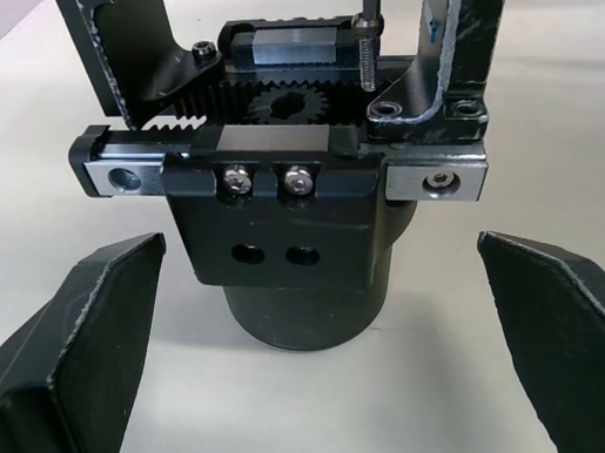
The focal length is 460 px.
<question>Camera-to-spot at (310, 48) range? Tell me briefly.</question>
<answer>Estimated at 101 millimeters.</answer>
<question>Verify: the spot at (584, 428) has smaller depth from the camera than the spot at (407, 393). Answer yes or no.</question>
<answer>yes</answer>
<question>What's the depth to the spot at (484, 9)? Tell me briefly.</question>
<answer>Roughly 63 millimeters.</answer>
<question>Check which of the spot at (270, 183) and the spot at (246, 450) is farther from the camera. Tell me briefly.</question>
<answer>the spot at (246, 450)</answer>
